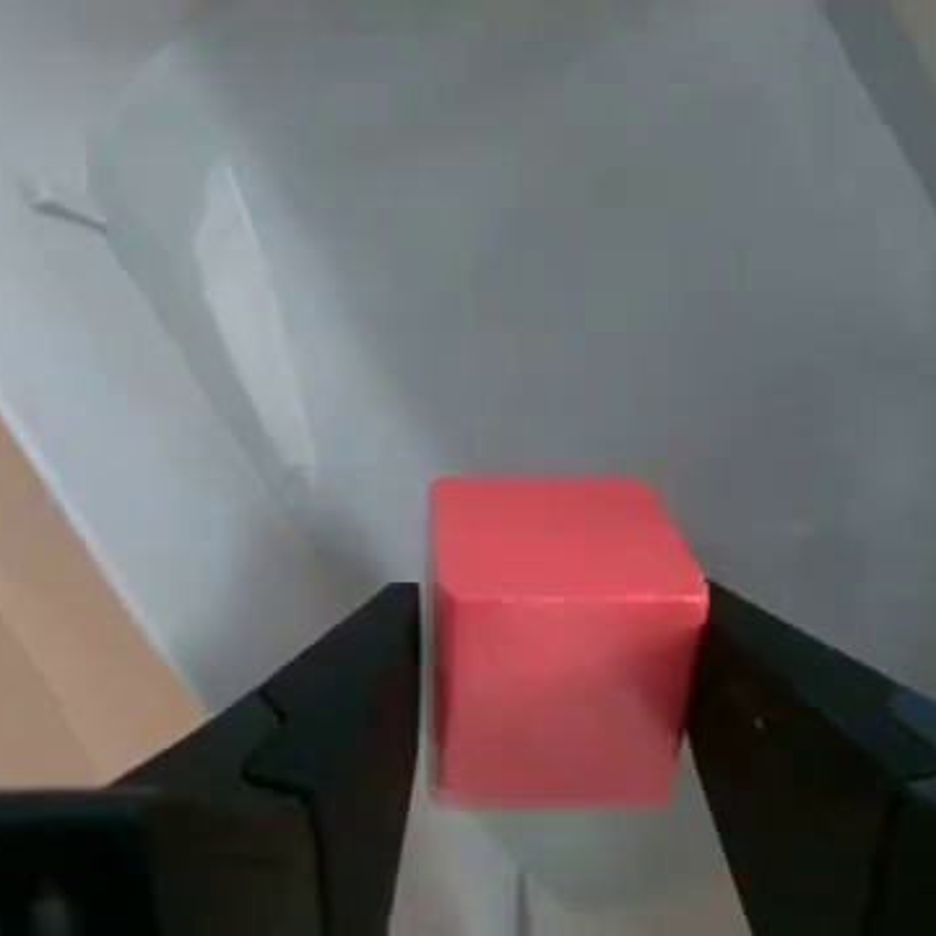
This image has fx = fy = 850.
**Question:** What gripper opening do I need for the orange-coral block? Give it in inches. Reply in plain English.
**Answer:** A gripper closing on the orange-coral block needs an opening of about 1.2 inches.

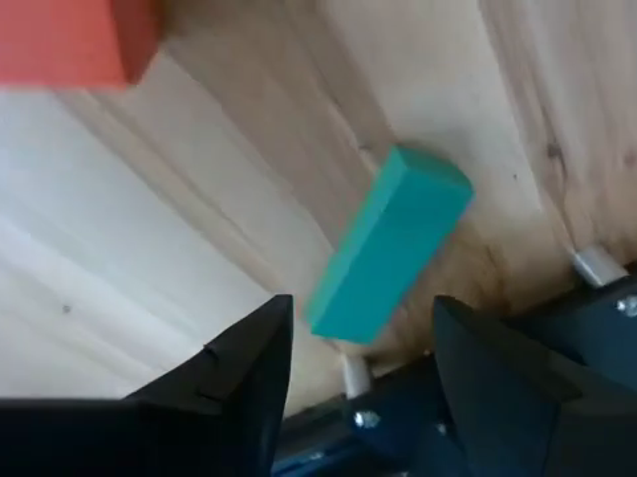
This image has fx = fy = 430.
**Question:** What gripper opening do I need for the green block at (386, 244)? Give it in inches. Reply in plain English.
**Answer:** A gripper closing on the green block at (386, 244) needs an opening of about 1.1 inches.

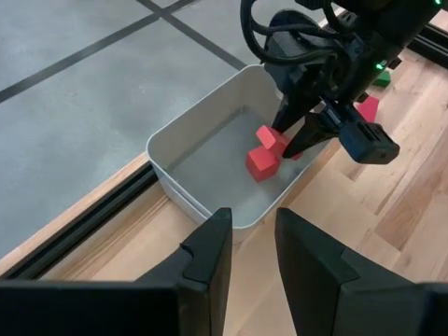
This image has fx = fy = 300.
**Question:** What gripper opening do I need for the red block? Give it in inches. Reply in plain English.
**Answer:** A gripper closing on the red block needs an opening of about 1.4 inches.

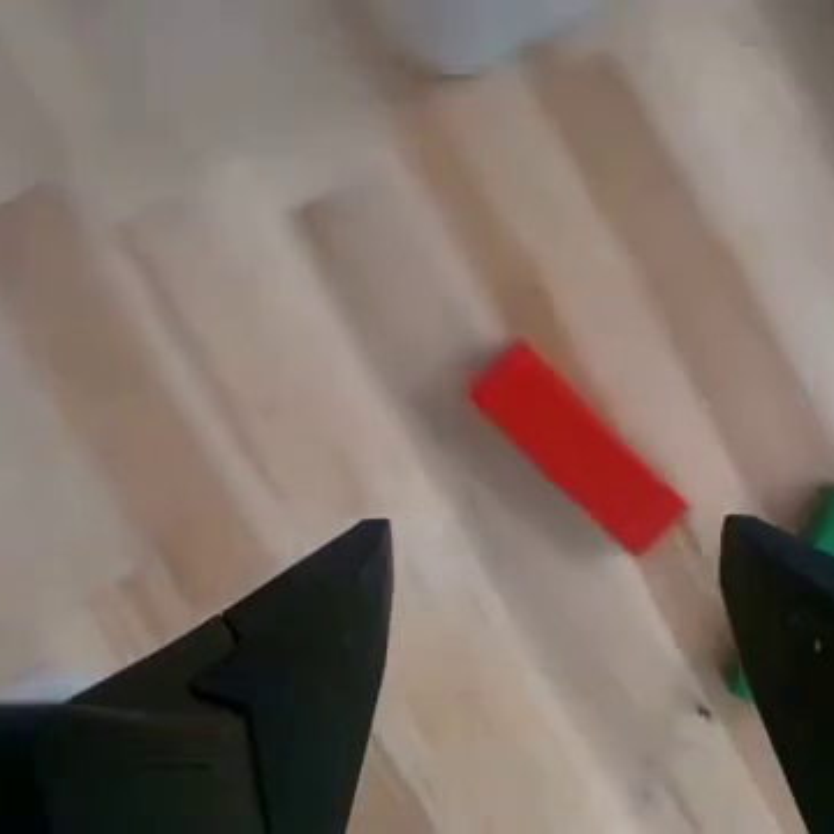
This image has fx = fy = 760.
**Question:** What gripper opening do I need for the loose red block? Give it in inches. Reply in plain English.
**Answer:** A gripper closing on the loose red block needs an opening of about 1.0 inches.

